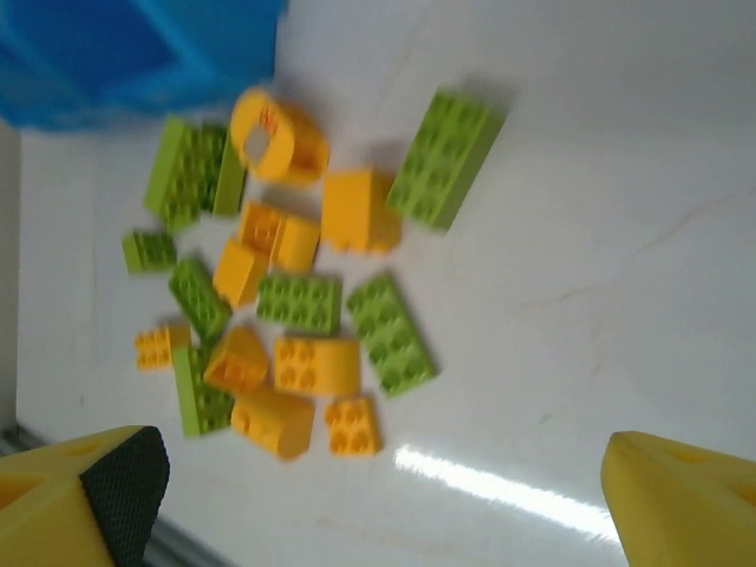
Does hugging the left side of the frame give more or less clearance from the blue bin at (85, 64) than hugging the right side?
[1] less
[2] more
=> 1
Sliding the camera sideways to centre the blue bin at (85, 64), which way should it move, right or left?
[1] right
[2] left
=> 2
